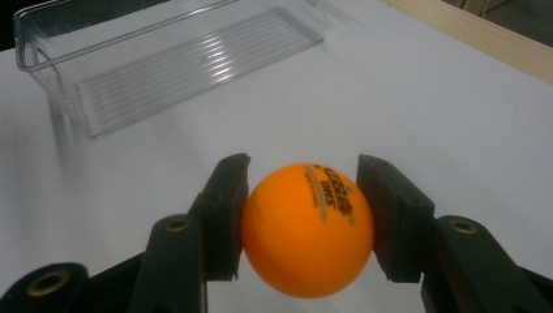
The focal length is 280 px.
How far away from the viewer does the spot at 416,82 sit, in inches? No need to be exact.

10

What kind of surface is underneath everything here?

A plain white surface

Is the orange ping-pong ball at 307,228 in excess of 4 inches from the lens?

Nope

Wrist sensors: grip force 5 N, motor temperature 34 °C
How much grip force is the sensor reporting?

The sensor reports a grip force of 5 N.

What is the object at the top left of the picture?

A clear plastic tray

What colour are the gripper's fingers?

Black or dark grey

